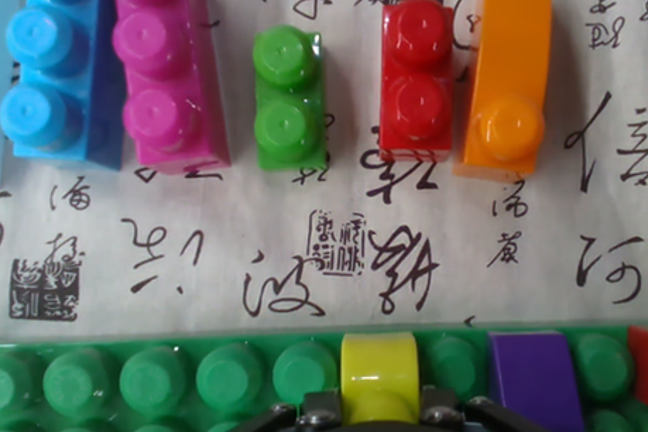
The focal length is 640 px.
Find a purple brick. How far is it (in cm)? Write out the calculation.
Pixel: (532, 370)
Edges: (490, 386), (576, 384)
Size in pixels = sqrt((576 - 490)**2 + (386 - 384)**2) = 86 px
Real size ~ 3.4 cm
Depth = focal length * real size / size in pixels = 640 * 3.4 / 86 = 25.3 cm
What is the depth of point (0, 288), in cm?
29.7
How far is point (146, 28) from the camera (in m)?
0.251
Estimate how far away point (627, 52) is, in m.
0.314
